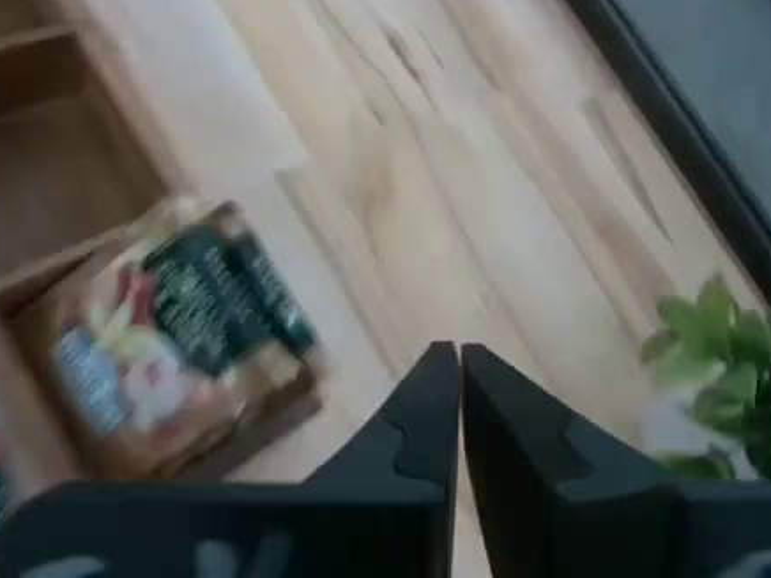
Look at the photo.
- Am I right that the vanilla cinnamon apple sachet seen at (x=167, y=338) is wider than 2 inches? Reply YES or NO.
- YES
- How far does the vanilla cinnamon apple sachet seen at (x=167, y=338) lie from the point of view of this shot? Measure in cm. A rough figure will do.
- 17 centimetres
